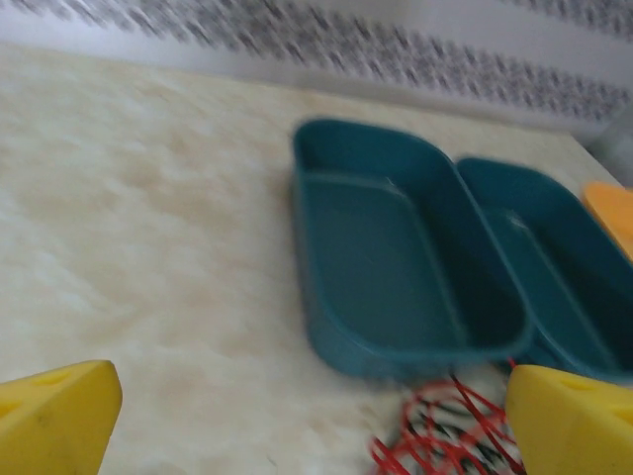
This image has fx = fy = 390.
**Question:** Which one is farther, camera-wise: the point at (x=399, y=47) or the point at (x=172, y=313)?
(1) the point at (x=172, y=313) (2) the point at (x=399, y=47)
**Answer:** (2) the point at (x=399, y=47)

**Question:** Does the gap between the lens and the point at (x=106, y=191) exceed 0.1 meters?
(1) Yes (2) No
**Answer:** (1) Yes

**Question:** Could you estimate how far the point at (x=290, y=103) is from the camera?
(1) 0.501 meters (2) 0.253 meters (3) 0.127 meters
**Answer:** (1) 0.501 meters

